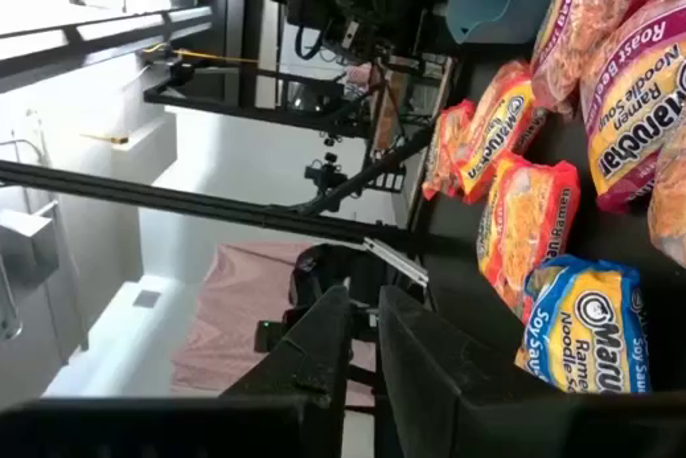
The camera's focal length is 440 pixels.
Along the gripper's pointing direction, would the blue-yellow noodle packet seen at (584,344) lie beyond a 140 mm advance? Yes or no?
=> no
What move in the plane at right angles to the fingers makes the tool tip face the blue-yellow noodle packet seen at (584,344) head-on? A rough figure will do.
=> Correction is 129 mm to the right and 86 mm down.
